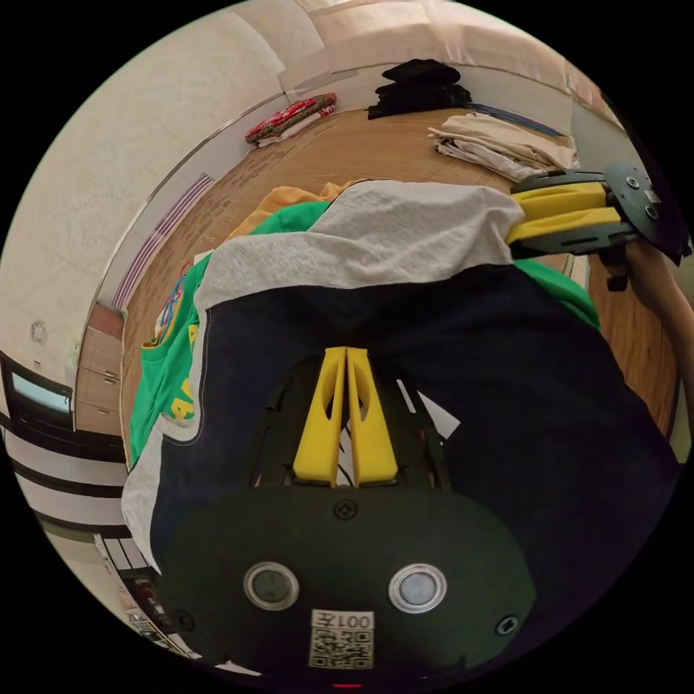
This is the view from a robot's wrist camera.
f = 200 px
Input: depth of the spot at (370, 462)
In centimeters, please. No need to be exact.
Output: The camera is 6 cm from the spot at (370, 462).
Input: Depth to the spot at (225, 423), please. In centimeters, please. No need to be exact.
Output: I'd estimate 19 cm.
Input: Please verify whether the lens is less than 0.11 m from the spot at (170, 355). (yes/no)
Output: no
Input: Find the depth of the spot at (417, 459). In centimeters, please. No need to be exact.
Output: It's roughly 6 cm from the lens.
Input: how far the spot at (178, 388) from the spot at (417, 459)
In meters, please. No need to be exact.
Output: Approximately 0.39 m.
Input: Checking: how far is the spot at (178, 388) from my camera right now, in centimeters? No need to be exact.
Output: About 28 cm from the camera.
